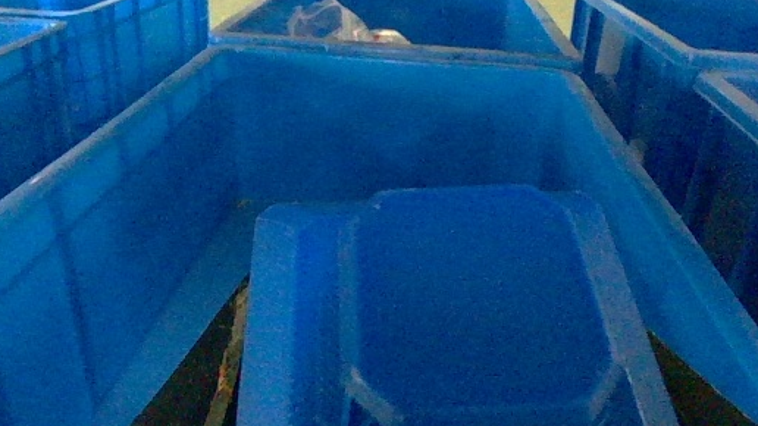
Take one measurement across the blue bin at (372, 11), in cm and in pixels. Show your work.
Actual size ~ 33.9 cm
Opposite edges: (255, 3), (555, 25)
Apparent size = sqrt((555 - 255)**2 + (25 - 3)**2) = 301 px
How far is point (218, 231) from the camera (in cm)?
53.1
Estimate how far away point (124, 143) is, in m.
0.356
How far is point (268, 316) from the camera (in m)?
0.069
